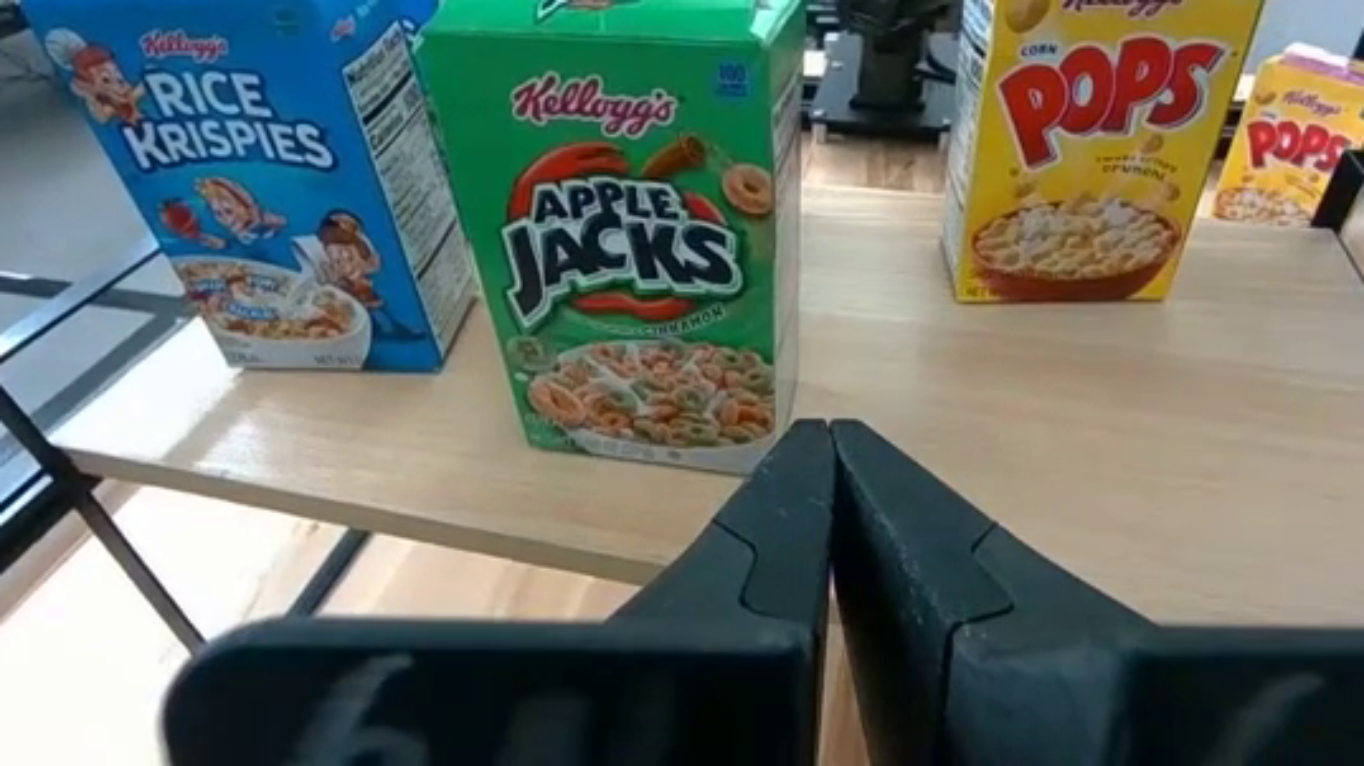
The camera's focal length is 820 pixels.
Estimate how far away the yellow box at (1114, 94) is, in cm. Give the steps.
Physical size ≈ 7.7 cm
Endpoints: (960, 80), (1228, 105)
Size in pixels = √((1228 − 960)² + (105 − 80)²) = 269 px
Distance = focal length × physical size / size in pixels = 820 × 7.7 / 269 = 23.5 cm
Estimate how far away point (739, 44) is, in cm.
15.5
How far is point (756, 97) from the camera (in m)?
0.162
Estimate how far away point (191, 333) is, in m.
0.278
